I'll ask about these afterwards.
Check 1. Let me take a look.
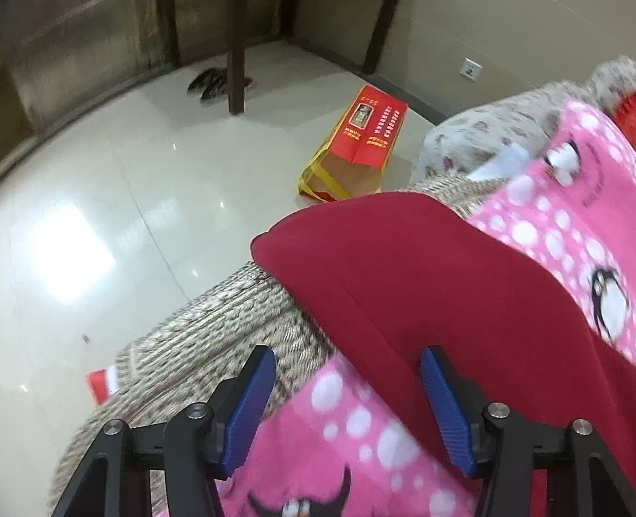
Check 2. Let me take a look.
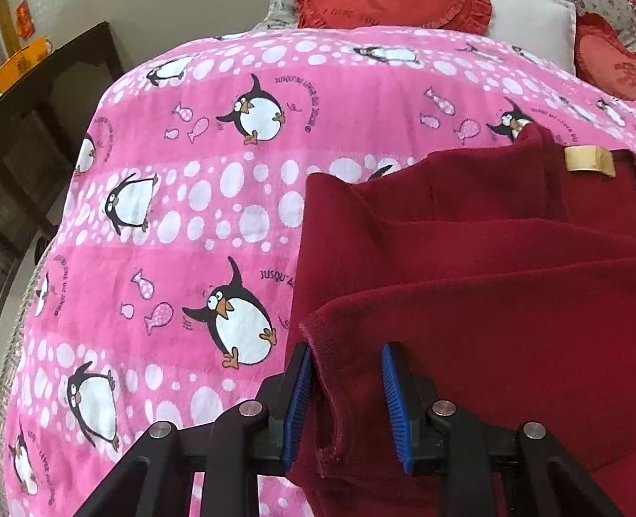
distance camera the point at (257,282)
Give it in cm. 16.4 cm
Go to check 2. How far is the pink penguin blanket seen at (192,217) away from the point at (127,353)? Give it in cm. 9.3 cm
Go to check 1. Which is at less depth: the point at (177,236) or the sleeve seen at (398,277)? The sleeve seen at (398,277)
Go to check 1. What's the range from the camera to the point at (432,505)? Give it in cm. 8.8 cm
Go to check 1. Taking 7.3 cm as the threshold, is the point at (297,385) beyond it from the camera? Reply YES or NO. YES
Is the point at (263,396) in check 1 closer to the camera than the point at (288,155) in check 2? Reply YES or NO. YES
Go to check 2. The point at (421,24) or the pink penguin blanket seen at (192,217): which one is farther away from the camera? The point at (421,24)
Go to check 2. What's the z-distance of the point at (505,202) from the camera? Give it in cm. 13.9 cm
